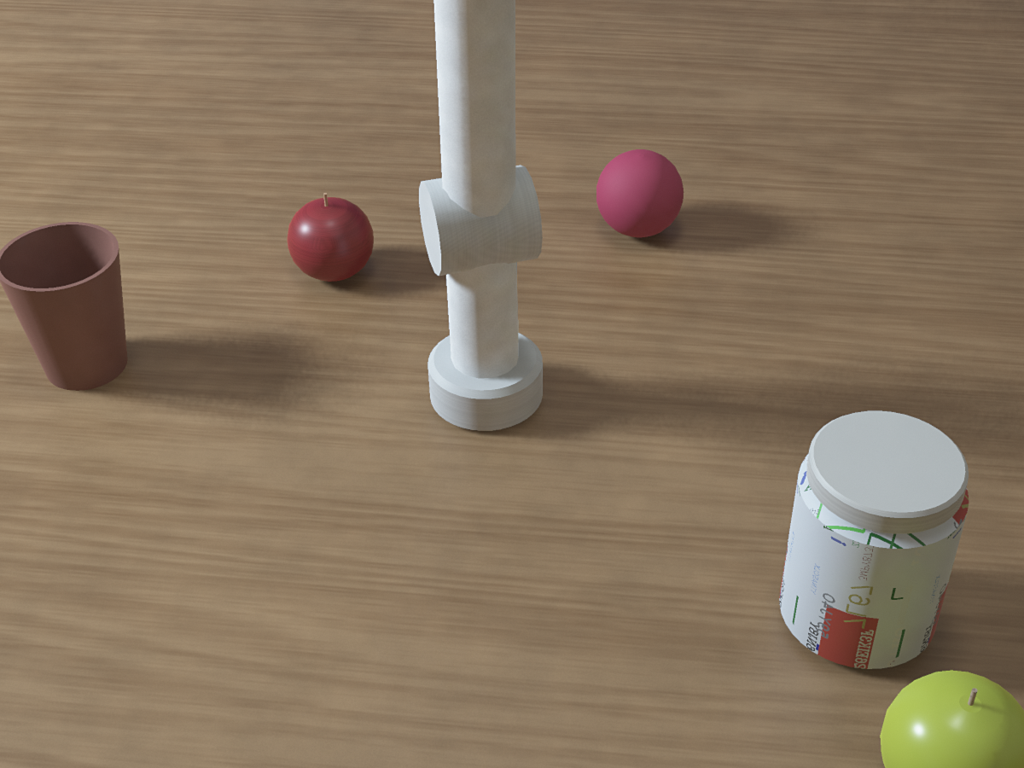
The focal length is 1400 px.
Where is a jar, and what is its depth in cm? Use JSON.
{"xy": [873, 538], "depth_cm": 69.7}
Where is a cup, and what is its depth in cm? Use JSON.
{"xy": [71, 314], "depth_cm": 90.5}
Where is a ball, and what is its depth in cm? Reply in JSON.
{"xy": [639, 193], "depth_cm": 103.8}
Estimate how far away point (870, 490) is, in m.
0.698
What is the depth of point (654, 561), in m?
0.826
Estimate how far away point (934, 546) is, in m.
0.700
